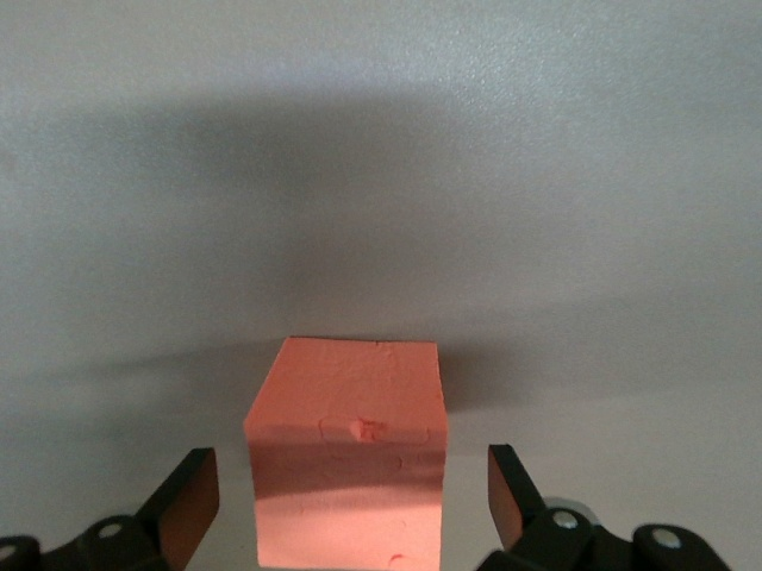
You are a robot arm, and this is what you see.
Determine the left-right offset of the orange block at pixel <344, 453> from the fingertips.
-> left 0.1 cm
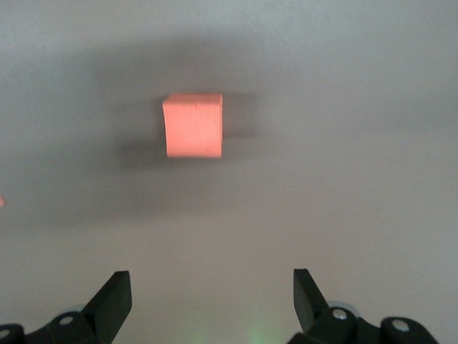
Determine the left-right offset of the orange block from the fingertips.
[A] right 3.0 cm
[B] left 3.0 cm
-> [B] left 3.0 cm
